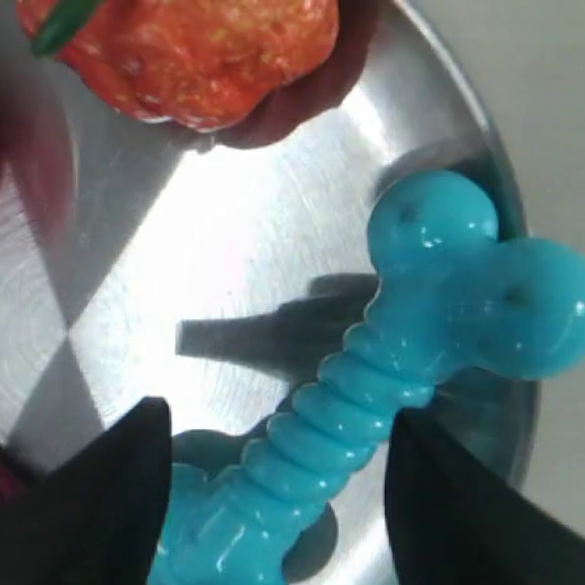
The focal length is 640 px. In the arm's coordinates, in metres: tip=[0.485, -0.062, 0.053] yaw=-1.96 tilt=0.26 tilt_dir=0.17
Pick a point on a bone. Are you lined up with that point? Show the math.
Bone: pixel (373, 380)
Where the gripper would land: (290, 411)
Gap right in the picture ≈ 0.019 m
Gap up in the picture ≈ 0.010 m
Picture right, in the arm's axes = (cos(yaw), sin(yaw)) = (cos(-1.96), sin(-1.96)) = (-0.379, -0.925)
Picture up, in the arm's axes = (-sin(yaw), cos(yaw)) = (0.925, -0.379)
Move = gap right × picture right + gap up × picture up = 0.019 × (-0.379, -0.925) + 0.010 × (0.925, -0.379) = (0.002, -0.021) m
Target = tip + move = (0.485, -0.062) + (0.002, -0.021) = (0.487, -0.083) m
Length of the move = √(0.002² + (-0.021)²) = 0.021 m
Lined up (within 0.02 m)? 0.021 ≥ 0.02, so no
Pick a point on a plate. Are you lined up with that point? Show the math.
Plate: pixel (152, 262)
Where the gripper would land: (290, 411)
Gap right in the picture ≈ -0.044 m
Gap up in the picture ≈ 0.031 m
Picture right, in the arm's axes = (cos(yaw), sin(yaw)) = (cos(-1.96), sin(-1.96)) = (-0.379, -0.925)
Picture up, in the arm's axes = (-sin(yaw), cos(yaw)) = (0.925, -0.379)
Move = gap right × picture right + gap up × picture up = -0.044 × (-0.379, -0.925) + 0.031 × (0.925, -0.379) = (0.045, 0.029) m
Target = tip + move = (0.485, -0.062) + (0.045, 0.029) = (0.530, -0.033) m
Length of the move = √(0.045² + 0.029²) = 0.054 m
Lined up (within 0.02 m)? 0.054 ≥ 0.02, so no
